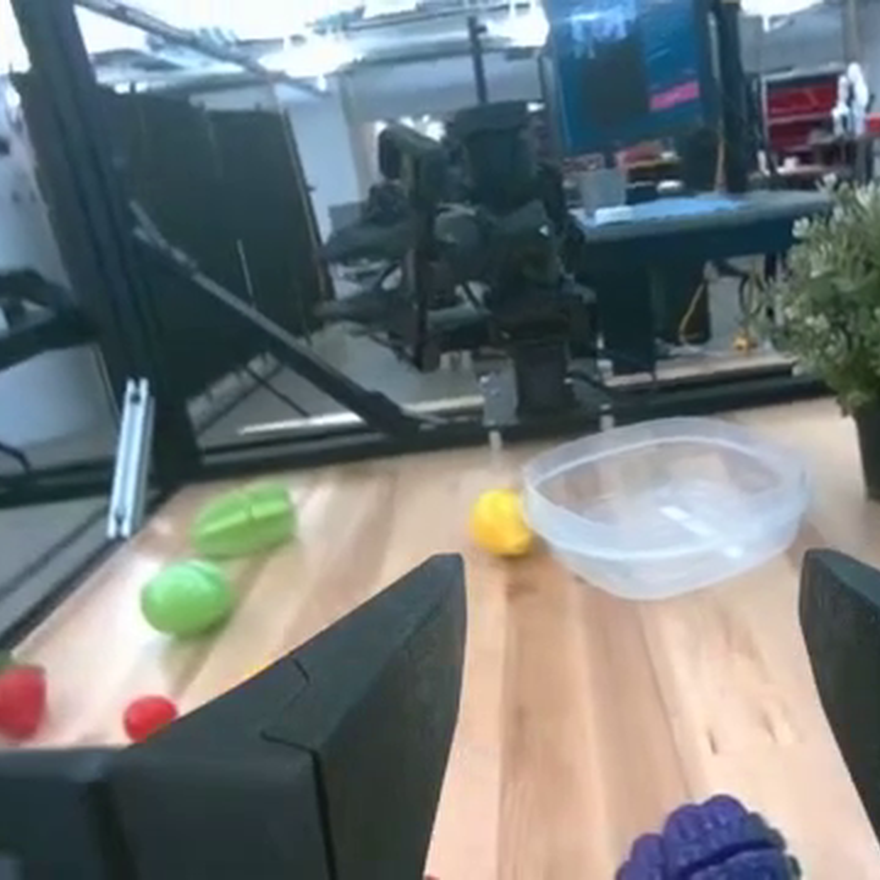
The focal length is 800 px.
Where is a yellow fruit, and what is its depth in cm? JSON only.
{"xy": [499, 534], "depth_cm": 52.1}
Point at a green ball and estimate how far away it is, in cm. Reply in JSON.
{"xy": [184, 602], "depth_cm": 47.2}
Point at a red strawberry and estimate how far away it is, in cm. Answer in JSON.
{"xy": [11, 697], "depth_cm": 40.9}
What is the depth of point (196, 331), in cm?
73.5
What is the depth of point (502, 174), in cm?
63.1
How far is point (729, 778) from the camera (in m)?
0.326
